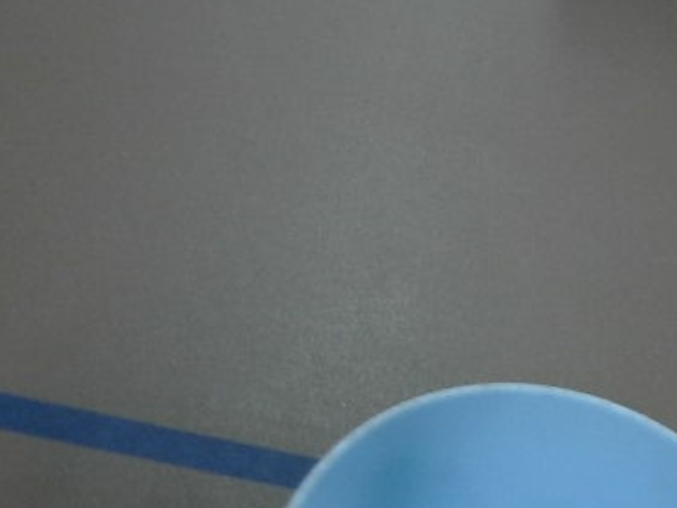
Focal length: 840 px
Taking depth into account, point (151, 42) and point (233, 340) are 5.6 inches apart.
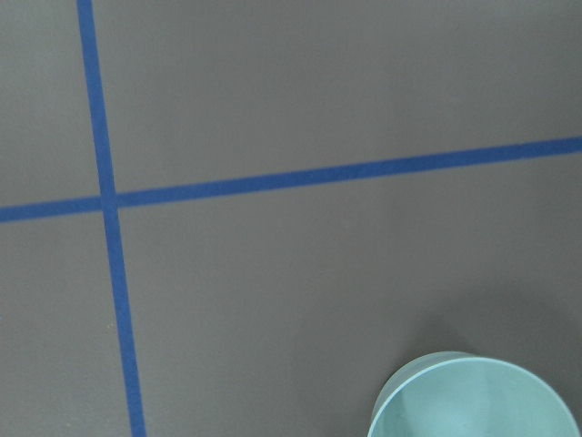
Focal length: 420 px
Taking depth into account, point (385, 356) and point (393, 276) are 2.1 inches apart.
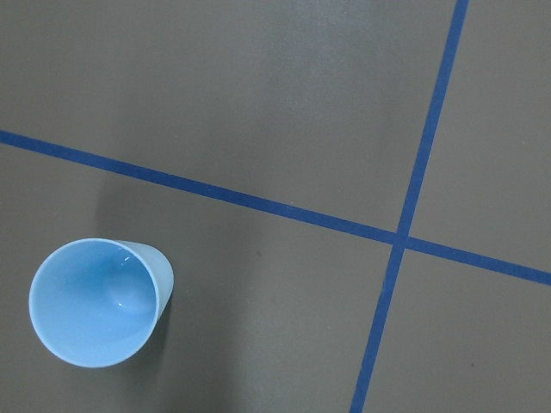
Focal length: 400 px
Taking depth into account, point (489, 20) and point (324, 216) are 8.2 inches apart.
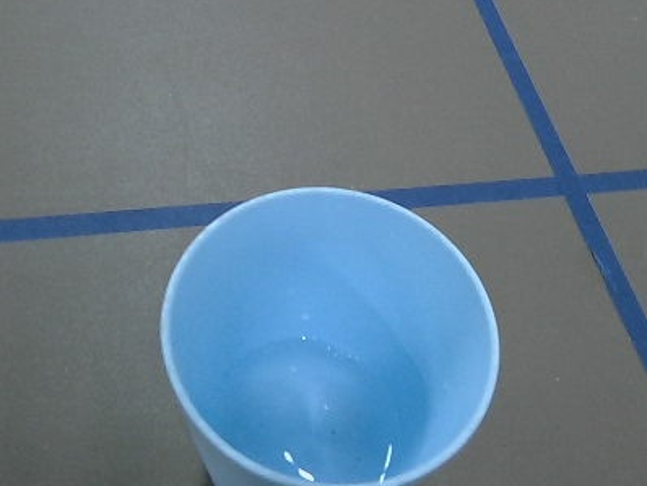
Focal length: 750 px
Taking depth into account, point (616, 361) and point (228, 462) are 6.7 inches apart.
